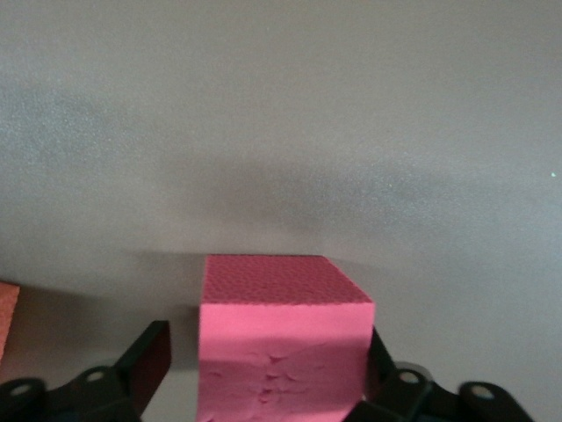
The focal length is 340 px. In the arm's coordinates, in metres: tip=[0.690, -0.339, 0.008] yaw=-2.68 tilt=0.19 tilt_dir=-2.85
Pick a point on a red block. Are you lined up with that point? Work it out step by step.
Red block: at (286, 334)
Spot straight below the gripper: (262, 343)
Offset right in the image ≈ 0.003 m
Offset up in the image ≈ 0.028 m
Image right, in the arm's axes = (cos(yaw), sin(yaw)) = (cos(-2.68), sin(-2.68)) = (-0.895, -0.445)
Image up, in the arm's axes = (-sin(yaw), cos(yaw)) = (0.445, -0.895)
Move = offset right * image right + offset up * image up = 0.003 * (-0.895, -0.445) + 0.028 * (0.445, -0.895) = (0.010, -0.026) m
Goal = tip + move = (0.690, -0.339) + (0.010, -0.026) = (0.700, -0.365) m
Distance to move = sqrt(0.010^2 + (-0.026)^2) = 0.028 m
Lined up (within 0.02 m)? 0.028 >= 0.02, so no
